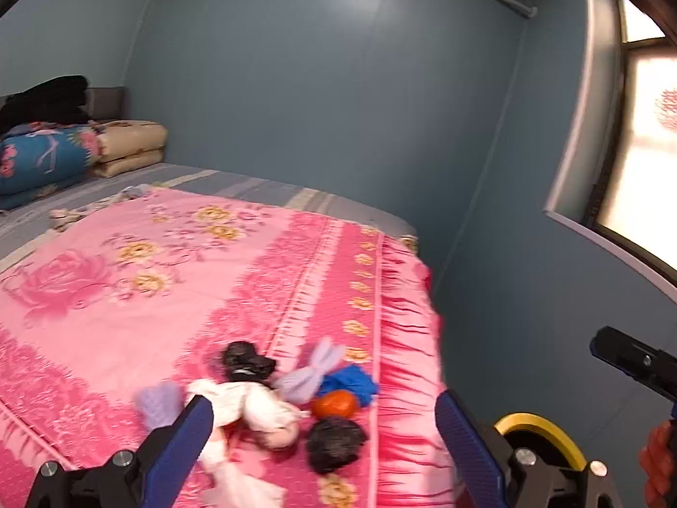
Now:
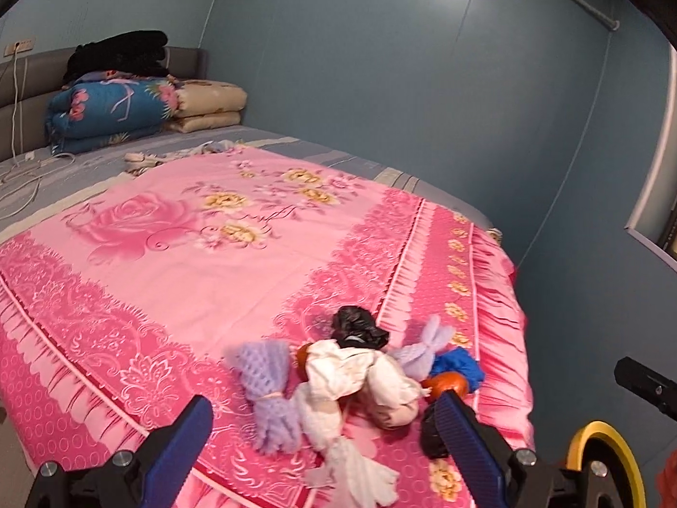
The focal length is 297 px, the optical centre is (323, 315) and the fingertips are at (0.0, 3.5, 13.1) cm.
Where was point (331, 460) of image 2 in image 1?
[218, 481]
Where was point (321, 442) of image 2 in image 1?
[209, 467]
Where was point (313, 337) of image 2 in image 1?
[208, 375]
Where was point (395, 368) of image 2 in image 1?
[270, 396]
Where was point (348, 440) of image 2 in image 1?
[232, 463]
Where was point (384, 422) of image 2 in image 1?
[265, 445]
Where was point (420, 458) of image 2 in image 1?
[309, 474]
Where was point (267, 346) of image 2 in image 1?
[162, 389]
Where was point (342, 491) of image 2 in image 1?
out of view
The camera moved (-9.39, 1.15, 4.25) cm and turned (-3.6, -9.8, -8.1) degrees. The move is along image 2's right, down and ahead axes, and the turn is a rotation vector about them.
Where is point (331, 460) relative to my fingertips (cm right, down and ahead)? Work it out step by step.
Same point in image 1: (218, 481)
Lens distortion: too large to triangulate
Depth ≈ 25.2 cm
Right of the camera ≈ 0.7 cm
Down from the camera ≈ 13.4 cm
Offset = (right, down, depth) − fingertips = (0.7, 13.4, 25.2) − (0.0, 3.5, 13.1) = (0.7, 9.9, 12.1) cm
Between the fingers? no
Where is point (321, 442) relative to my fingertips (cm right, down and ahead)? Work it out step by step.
Same point in image 1: (209, 467)
Lens distortion: too large to triangulate
Depth ≈ 26.5 cm
Right of the camera ≈ -0.2 cm
Down from the camera ≈ 12.1 cm
Offset = (right, down, depth) − fingertips = (-0.2, 12.1, 26.5) − (0.0, 3.5, 13.1) = (-0.2, 8.6, 13.4) cm
Between the fingers? no
